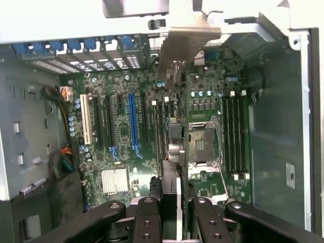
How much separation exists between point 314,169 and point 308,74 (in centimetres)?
10.4

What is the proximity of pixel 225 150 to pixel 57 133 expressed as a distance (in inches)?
11.46

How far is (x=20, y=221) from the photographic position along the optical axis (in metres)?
0.218

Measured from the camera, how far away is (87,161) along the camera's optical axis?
35.9cm

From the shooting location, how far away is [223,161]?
1.192ft

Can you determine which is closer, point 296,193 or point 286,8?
point 286,8

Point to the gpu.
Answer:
[173, 151]

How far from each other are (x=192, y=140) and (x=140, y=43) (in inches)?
7.52

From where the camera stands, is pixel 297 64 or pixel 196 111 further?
pixel 196 111

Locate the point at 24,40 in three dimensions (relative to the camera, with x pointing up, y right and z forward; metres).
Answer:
(0.084, -0.138, 0.199)

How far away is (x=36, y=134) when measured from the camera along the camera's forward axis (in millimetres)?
272

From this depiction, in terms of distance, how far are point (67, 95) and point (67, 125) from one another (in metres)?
0.056

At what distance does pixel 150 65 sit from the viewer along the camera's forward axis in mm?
351

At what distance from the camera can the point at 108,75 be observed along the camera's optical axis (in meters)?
0.351

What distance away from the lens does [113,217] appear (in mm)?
91

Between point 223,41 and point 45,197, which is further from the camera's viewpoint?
point 223,41

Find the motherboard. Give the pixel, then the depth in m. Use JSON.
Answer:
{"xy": [127, 157], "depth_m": 0.359}

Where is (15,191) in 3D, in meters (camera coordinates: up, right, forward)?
(-0.077, -0.165, 0.222)

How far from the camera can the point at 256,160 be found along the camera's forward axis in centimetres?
34.3
